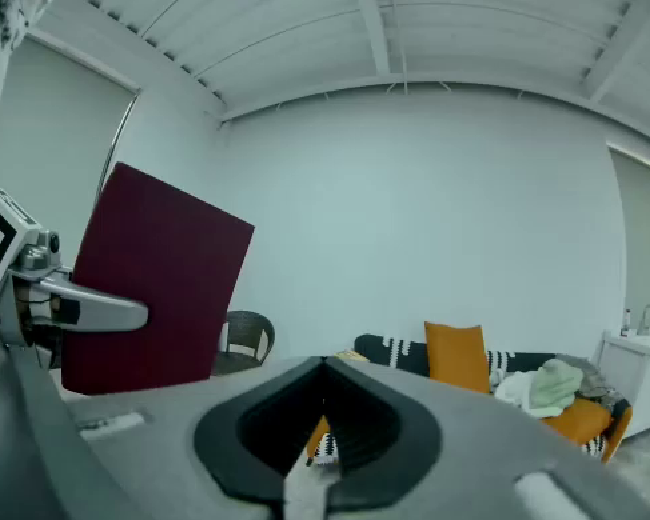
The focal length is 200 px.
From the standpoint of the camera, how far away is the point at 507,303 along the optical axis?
0.998 metres

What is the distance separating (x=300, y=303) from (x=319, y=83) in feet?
6.452

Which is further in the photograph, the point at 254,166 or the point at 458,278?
the point at 254,166

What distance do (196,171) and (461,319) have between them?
8.694 feet

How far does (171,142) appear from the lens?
4.891 feet

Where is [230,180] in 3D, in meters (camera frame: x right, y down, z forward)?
(-0.978, -0.817, 1.888)

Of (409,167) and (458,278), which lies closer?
(458,278)

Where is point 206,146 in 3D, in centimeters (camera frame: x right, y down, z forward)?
(-131.4, -125.7, 186.0)

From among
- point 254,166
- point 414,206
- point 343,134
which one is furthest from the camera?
point 254,166

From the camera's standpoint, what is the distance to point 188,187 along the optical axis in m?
1.753

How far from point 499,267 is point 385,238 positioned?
0.777 metres

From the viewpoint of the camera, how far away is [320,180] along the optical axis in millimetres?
1522

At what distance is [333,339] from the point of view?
138.1 centimetres

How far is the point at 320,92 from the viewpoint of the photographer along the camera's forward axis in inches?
58.56

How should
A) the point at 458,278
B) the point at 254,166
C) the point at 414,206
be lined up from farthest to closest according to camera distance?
the point at 254,166 > the point at 414,206 > the point at 458,278

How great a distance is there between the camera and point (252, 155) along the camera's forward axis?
1808mm

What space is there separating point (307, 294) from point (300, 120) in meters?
1.569

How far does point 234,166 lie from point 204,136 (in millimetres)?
534

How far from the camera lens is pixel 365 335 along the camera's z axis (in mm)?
1278

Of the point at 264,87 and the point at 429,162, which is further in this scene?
the point at 264,87

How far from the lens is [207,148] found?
188.3 cm

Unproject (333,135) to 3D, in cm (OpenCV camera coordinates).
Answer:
(6.7, -104.3, 152.3)

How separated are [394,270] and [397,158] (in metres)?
0.813
